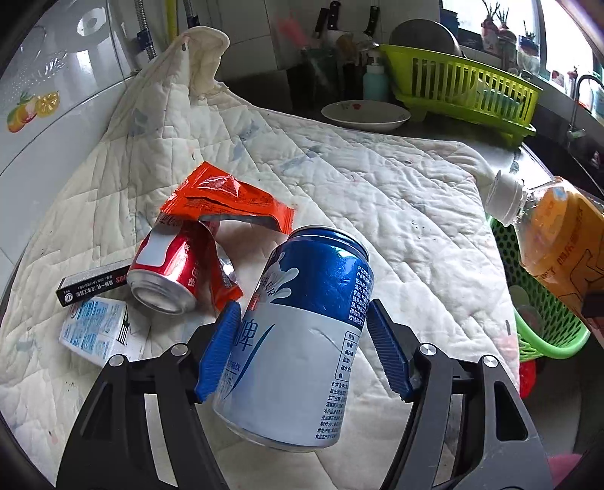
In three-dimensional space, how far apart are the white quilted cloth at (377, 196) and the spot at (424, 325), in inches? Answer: ~6.1 in
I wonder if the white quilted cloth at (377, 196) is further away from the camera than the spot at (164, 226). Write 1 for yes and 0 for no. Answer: 1
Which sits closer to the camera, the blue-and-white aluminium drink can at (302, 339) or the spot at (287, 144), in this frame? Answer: the blue-and-white aluminium drink can at (302, 339)
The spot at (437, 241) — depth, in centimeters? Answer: ~20.0 cm
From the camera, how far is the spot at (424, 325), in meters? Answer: ~0.151 m
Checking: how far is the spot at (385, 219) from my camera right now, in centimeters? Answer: ~22.7 cm
